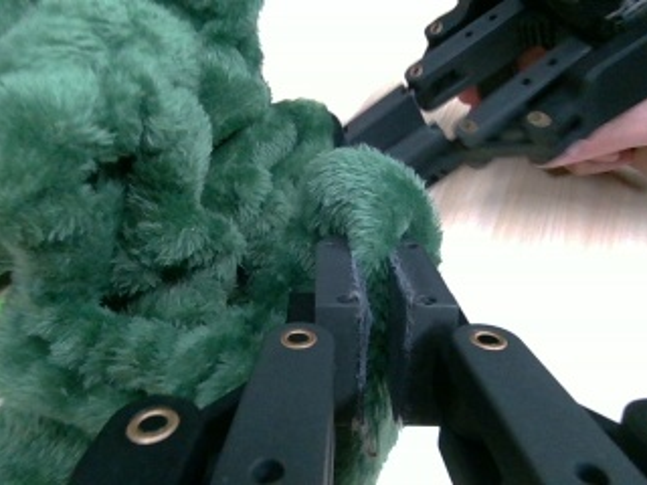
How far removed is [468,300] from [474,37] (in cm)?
10.5

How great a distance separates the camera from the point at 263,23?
0.251m

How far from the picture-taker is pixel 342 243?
0.099 metres

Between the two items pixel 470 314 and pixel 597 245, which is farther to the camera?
pixel 597 245

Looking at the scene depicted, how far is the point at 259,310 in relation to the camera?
0.367 feet

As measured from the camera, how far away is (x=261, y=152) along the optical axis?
0.140m

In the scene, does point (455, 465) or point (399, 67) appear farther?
point (399, 67)

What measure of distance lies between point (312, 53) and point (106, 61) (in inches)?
6.98

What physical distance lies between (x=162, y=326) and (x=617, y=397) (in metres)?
0.171

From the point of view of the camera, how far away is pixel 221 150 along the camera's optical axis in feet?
0.430

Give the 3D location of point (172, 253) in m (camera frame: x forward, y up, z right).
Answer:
(0.096, -0.002, -0.033)

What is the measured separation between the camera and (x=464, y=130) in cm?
14.8

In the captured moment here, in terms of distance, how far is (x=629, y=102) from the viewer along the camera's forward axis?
0.151 metres

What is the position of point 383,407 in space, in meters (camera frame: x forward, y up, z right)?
(0.092, -0.035, 0.013)

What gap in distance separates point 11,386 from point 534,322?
0.574 ft

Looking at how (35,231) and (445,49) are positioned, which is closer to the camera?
(35,231)

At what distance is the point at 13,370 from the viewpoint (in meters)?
0.090

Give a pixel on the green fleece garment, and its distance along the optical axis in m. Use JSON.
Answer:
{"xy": [104, 203], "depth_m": 0.090}
